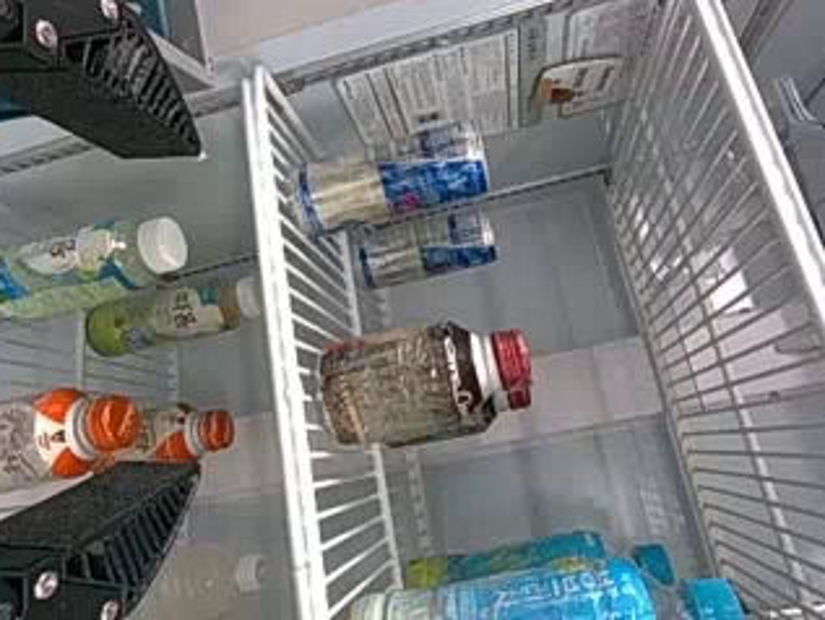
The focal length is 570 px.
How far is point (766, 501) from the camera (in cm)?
39.4
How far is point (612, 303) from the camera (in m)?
0.63
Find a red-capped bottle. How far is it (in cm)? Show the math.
Pixel: (22, 444)
Edge pixels: (26, 399), (44, 480)
Size in the image = sqrt((44 - 26)^2 + (480 - 399)^2) = 83 px
Actual size: about 5.6 cm
Distance = focal length * actual size / size in the image = 570 * 5.6 / 83 = 38.5 cm
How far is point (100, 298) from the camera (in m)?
0.43
